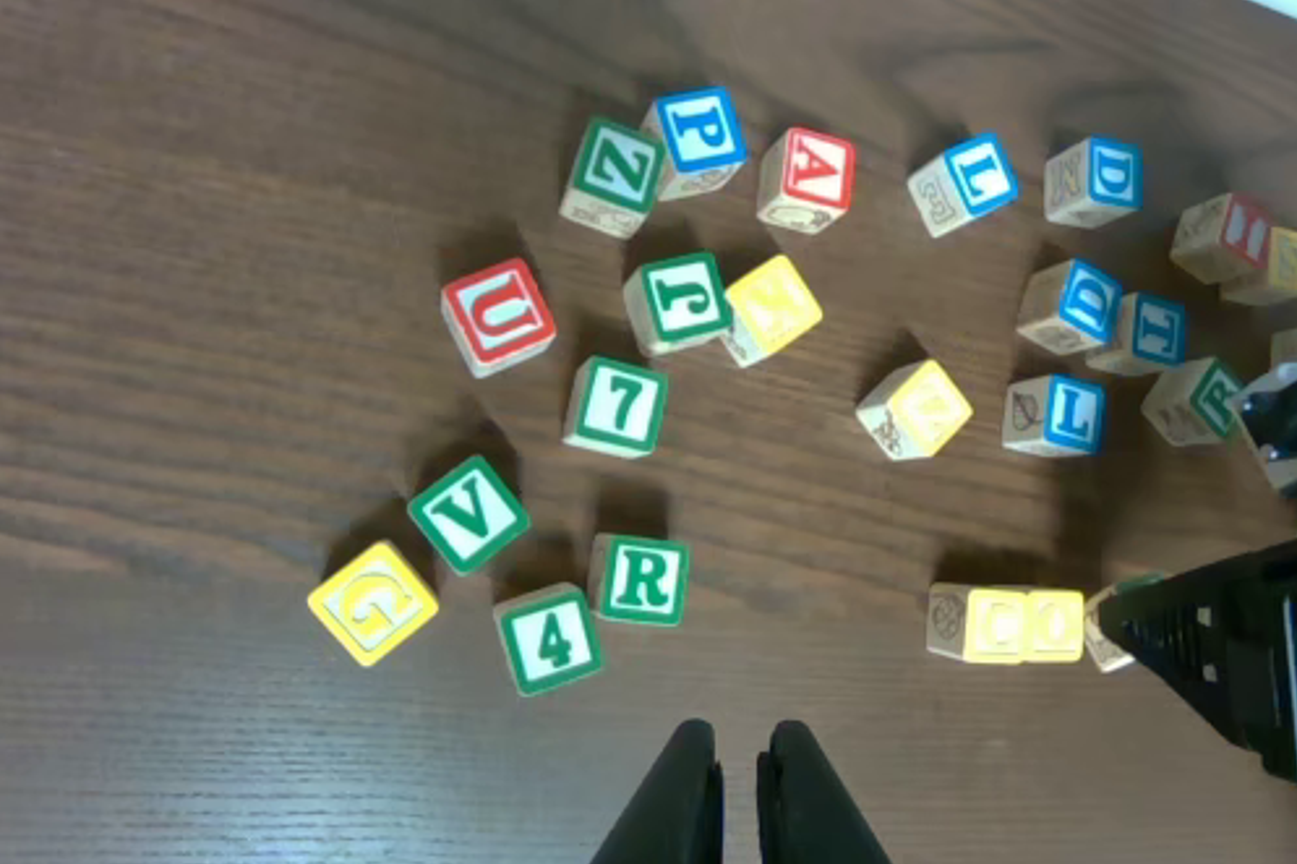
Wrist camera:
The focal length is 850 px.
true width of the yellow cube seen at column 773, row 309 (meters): 0.037
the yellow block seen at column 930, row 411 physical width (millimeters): 29
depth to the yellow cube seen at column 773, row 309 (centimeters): 32.7
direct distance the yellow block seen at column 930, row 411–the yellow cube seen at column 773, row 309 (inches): 3.1
